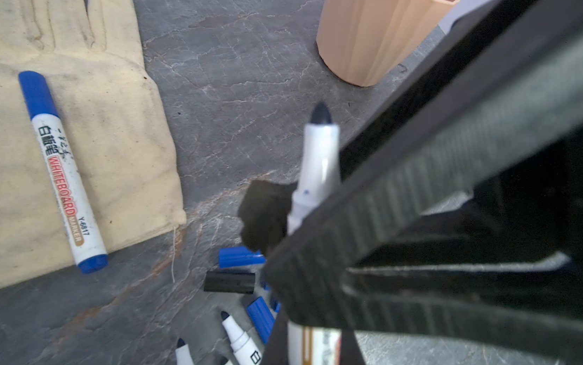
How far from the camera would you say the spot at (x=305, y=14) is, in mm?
Close to 348 mm.
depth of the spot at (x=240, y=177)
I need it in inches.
About 8.5 in.
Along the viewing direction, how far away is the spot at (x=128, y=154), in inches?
Somewhere near 7.3 in.
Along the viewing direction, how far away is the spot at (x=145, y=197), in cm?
Around 17.7 cm.
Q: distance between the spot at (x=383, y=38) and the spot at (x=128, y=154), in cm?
roughly 25.9 cm
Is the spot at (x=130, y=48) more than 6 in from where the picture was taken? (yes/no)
Yes.
